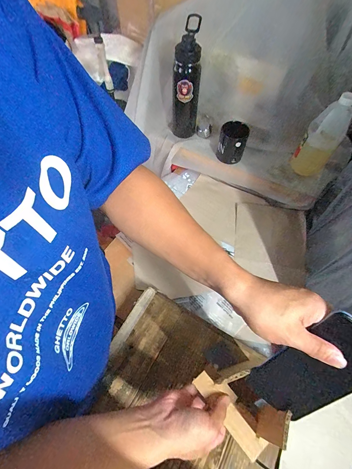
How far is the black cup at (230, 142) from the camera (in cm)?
73.1
